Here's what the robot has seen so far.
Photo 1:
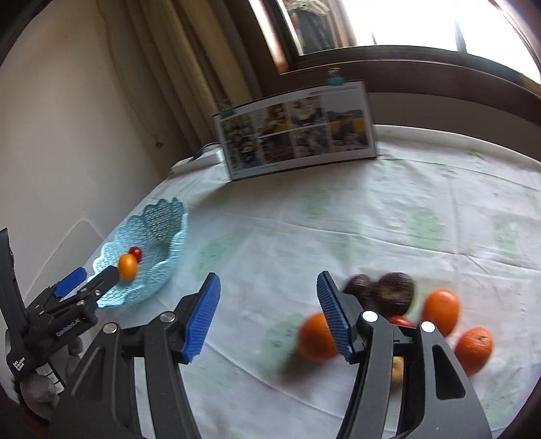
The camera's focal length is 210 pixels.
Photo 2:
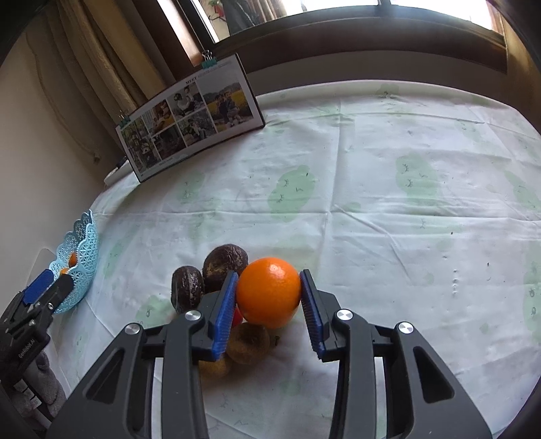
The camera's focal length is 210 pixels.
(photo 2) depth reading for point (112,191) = 18 in
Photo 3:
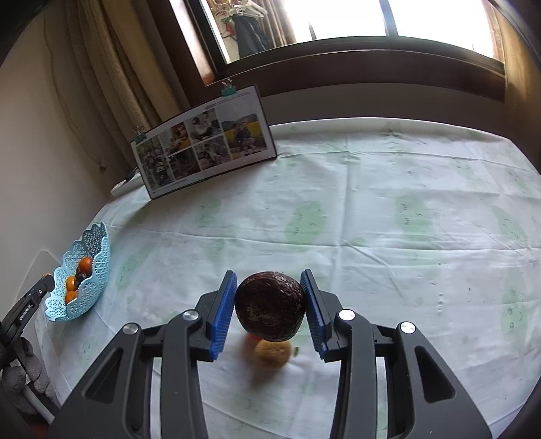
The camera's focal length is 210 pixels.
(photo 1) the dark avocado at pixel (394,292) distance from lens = 5 in
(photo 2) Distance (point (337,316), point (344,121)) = 10 in
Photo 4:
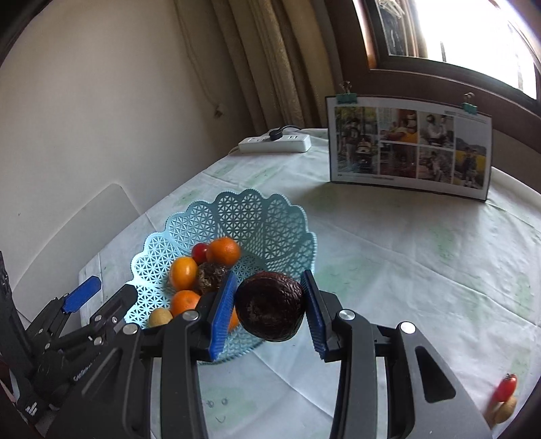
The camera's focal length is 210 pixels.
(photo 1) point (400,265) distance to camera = 7 in
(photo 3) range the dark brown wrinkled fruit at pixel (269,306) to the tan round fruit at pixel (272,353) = 2 in
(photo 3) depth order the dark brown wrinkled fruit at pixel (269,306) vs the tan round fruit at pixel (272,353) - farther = the tan round fruit
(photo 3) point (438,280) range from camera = 5 in
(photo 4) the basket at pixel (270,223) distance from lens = 10 in
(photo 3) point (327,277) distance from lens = 7 in
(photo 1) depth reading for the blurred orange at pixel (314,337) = 5 in
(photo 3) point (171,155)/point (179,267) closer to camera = point (179,267)
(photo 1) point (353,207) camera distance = 10 in
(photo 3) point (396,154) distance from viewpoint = 11 in
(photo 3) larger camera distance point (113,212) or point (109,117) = point (109,117)
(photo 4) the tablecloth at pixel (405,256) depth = 8 in
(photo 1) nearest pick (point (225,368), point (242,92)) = point (225,368)
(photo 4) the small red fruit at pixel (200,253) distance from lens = 10 in
